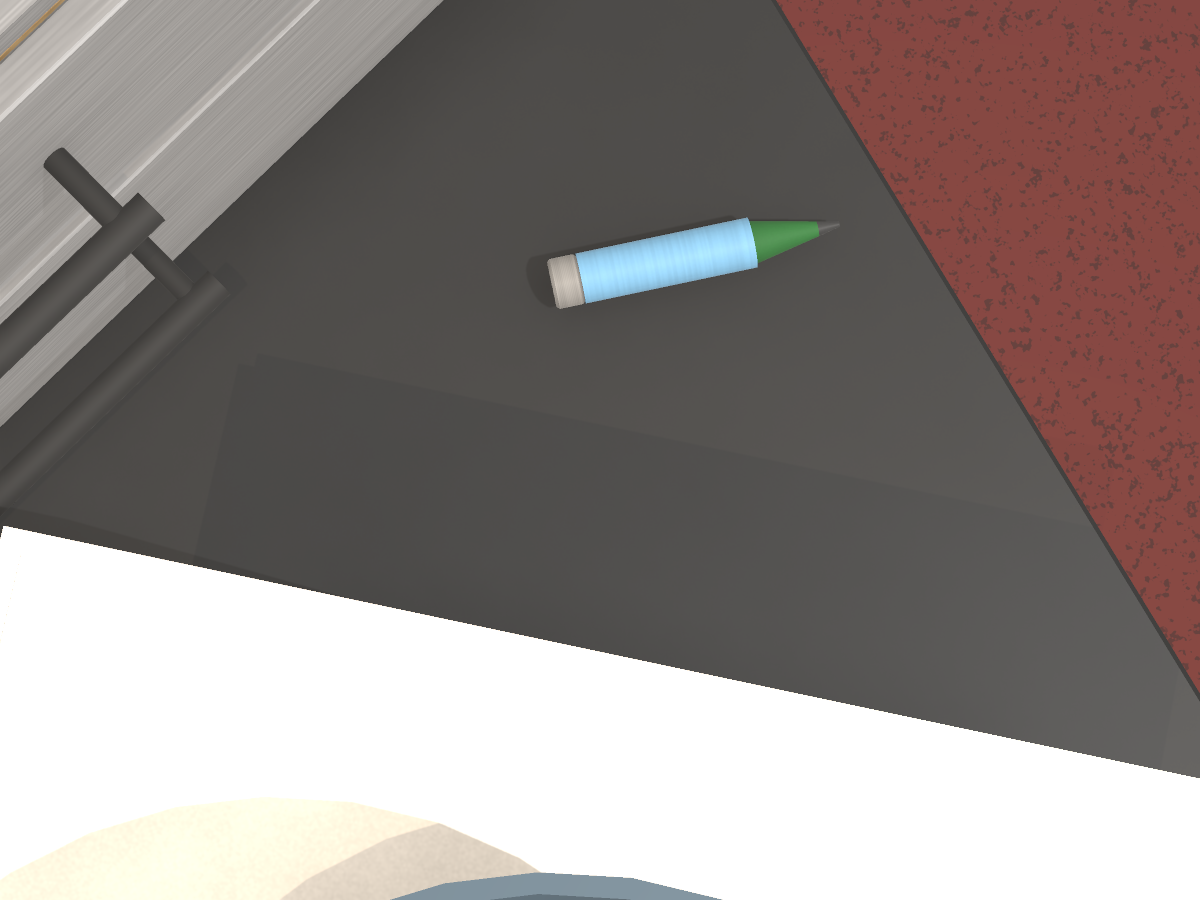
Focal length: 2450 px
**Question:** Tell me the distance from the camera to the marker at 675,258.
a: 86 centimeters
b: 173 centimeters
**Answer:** a

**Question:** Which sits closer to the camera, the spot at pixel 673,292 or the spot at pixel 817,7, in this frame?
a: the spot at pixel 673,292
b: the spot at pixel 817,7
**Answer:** a

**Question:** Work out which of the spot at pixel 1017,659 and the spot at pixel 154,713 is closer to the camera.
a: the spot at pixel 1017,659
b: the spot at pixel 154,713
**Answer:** b

